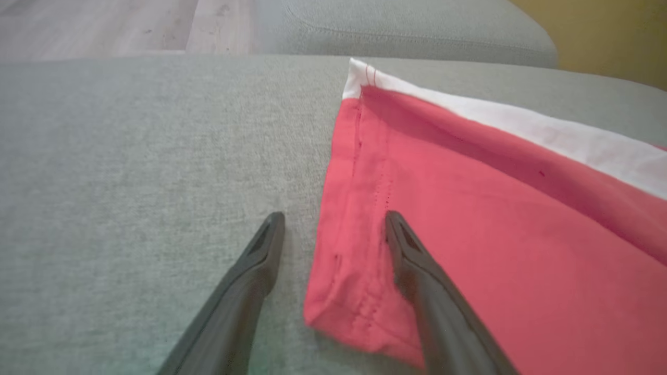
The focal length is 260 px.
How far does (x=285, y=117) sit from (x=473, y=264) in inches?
4.78

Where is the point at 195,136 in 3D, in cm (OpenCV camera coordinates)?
(-7.2, -3.2, 13.1)

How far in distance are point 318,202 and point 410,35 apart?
38.0cm

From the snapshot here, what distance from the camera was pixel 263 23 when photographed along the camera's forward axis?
0.454 metres

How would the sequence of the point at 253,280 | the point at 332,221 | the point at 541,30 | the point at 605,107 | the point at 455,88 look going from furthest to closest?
the point at 541,30 > the point at 605,107 > the point at 455,88 > the point at 332,221 > the point at 253,280

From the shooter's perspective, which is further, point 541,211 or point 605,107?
point 605,107

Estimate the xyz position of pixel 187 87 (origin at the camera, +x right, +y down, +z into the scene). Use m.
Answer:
(-0.093, -0.071, 0.160)

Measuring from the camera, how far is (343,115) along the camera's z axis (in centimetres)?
14.4

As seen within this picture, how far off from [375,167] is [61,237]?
0.428ft

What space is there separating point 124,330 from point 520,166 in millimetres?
174

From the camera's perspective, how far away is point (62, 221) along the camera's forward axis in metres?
0.096

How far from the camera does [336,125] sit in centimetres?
14.2

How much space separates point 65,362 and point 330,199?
0.102 meters

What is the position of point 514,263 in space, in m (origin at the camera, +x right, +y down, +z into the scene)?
(0.070, 0.025, 0.098)

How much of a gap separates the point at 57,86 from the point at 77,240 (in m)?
0.128

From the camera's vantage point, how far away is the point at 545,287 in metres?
0.093

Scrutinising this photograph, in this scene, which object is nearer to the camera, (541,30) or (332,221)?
(332,221)

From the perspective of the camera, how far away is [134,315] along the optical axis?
81 mm

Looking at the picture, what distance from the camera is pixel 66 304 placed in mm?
80

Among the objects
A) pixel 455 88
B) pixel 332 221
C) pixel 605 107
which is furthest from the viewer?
pixel 605 107

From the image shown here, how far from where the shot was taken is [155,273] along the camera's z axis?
0.293 feet

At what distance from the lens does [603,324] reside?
3.39 inches

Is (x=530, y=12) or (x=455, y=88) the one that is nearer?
(x=455, y=88)
